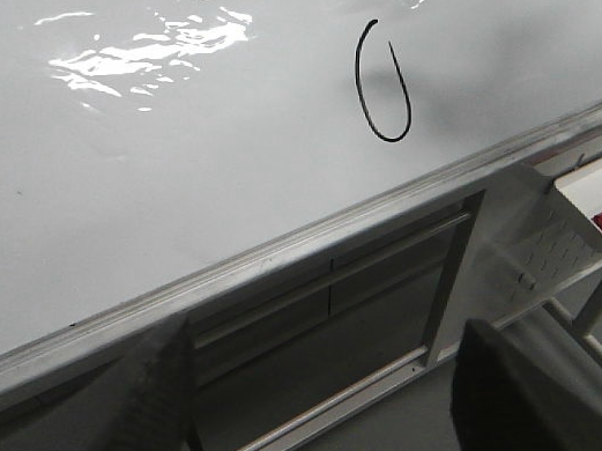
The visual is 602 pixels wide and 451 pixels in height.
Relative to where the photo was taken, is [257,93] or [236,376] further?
[236,376]

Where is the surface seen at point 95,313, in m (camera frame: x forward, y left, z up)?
(0.316, 0.110, -0.047)

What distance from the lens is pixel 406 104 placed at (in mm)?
368

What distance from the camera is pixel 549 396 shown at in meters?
0.085

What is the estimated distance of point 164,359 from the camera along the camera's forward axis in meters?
0.095

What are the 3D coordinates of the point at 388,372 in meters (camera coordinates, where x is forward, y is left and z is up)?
(0.727, -0.111, -0.185)

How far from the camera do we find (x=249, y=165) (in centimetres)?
33.3

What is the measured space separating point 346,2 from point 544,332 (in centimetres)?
111.8

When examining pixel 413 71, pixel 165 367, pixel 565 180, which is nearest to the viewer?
pixel 165 367

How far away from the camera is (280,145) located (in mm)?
338

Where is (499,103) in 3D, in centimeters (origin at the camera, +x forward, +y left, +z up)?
(39.8, -14.2, 8.7)

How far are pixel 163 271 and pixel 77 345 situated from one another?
57 mm

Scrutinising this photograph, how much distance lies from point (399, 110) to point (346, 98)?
4.0 centimetres

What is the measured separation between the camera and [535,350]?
4.034 ft

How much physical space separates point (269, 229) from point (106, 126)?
0.109 meters

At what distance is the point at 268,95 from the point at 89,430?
0.274m

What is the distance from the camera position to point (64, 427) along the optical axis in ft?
0.248

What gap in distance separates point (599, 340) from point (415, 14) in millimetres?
1123

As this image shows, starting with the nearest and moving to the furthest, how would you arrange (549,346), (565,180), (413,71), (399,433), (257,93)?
(257,93) < (413,71) < (565,180) < (399,433) < (549,346)

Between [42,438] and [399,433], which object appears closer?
[42,438]

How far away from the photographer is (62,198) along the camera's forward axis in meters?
0.296

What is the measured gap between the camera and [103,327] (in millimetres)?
317

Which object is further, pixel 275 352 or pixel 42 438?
pixel 275 352
